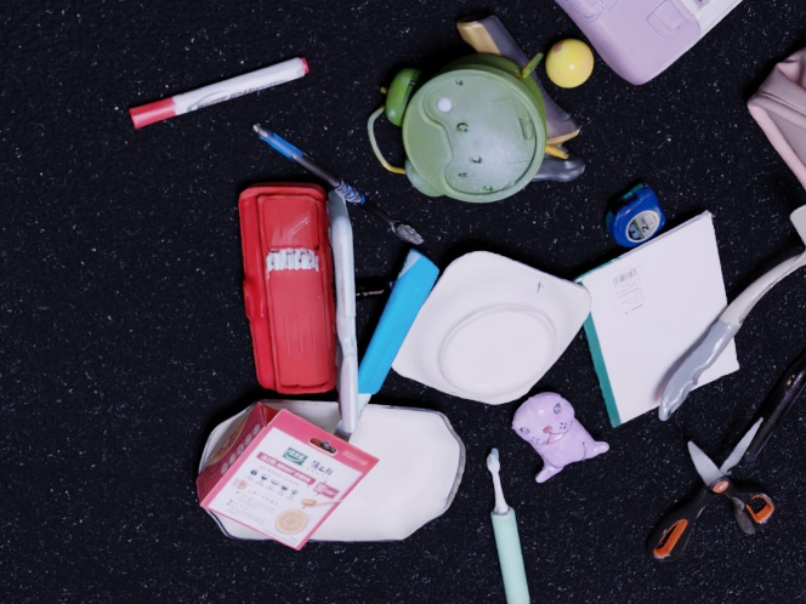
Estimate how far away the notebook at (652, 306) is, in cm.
111.1
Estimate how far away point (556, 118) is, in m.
0.908
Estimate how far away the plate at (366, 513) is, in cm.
108.7
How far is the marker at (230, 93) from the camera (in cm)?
88.3
